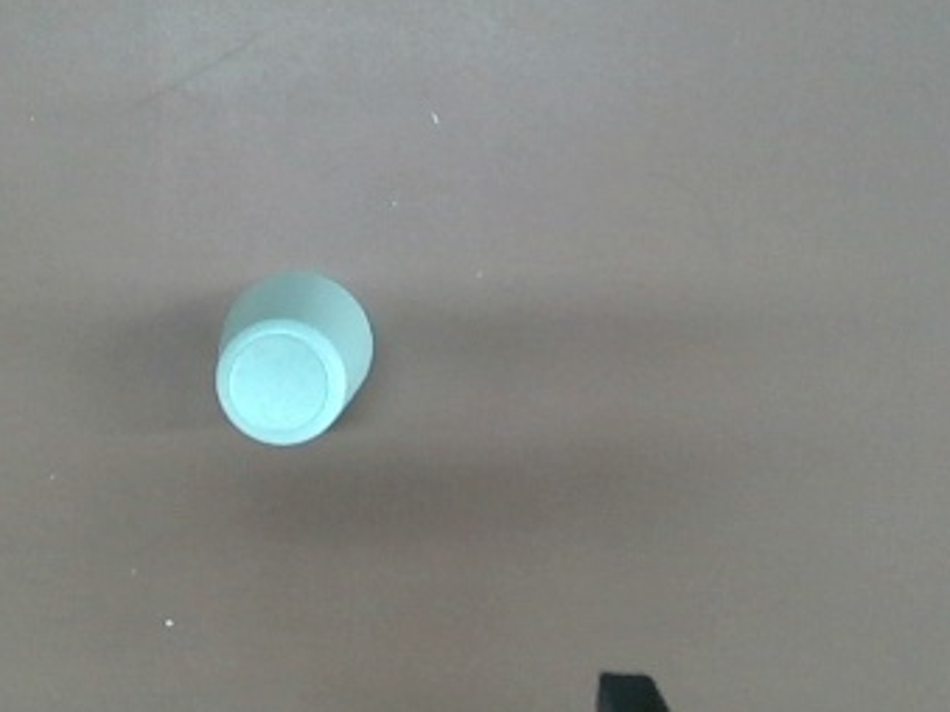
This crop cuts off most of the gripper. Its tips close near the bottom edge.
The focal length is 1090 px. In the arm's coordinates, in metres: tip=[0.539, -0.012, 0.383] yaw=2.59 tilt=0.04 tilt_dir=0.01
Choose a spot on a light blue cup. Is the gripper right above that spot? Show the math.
Light blue cup: at (292, 357)
Going straight down, the gripper lands at: (358, 324)
Error right in the image ≈ -0.026 m
Error up in the image ≈ -0.005 m
Image right, in the arm's axes = (cos(yaw), sin(yaw)) = (cos(2.59), sin(2.59)) = (-0.852, 0.524)
Image up, in the arm's axes = (-sin(yaw), cos(yaw)) = (-0.524, -0.852)
Move = error right × image right + error up × image up = -0.026 × (-0.852, 0.524) + (-0.005) × (-0.524, -0.852) = (0.025, -0.009) m
New position = tip + move = (0.539, -0.012) + (0.025, -0.009) = (0.564, -0.021) m
Length of the move = √(0.025² + (-0.009)²) = 0.027 m
Lined up (within 0.02 m)? 0.027 ≥ 0.02, so no
